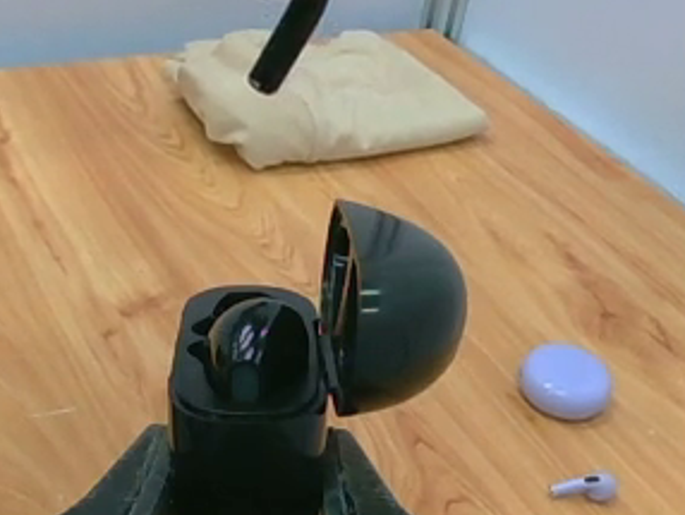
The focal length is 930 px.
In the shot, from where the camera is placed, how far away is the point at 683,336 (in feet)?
1.915

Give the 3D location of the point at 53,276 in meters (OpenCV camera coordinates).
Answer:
(-0.168, 0.011, 0.534)

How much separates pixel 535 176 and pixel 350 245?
0.621 metres

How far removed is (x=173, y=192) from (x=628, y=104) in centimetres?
39.7

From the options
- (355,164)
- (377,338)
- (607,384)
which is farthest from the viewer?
(355,164)

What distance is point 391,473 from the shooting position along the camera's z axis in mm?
450

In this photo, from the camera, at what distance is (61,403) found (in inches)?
17.84

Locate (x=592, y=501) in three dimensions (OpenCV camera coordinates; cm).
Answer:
(12.2, 12.0, 45.5)

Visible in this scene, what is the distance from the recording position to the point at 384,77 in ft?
2.547

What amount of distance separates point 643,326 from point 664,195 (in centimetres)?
18.6

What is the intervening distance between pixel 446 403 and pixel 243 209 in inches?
8.16

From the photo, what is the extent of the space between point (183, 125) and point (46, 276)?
0.212m

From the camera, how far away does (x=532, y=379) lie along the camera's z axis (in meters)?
0.501

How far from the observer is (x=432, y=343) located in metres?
0.115

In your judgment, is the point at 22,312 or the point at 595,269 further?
the point at 595,269

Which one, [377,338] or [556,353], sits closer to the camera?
[377,338]

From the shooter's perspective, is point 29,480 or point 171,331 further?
point 171,331

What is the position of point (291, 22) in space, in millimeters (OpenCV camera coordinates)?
(-9, -40, 165)

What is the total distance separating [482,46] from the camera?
0.941 metres

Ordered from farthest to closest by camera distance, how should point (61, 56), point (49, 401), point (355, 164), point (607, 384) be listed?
1. point (61, 56)
2. point (355, 164)
3. point (607, 384)
4. point (49, 401)

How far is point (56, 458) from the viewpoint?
1.389 feet

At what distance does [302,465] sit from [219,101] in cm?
55.8

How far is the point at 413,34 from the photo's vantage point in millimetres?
929
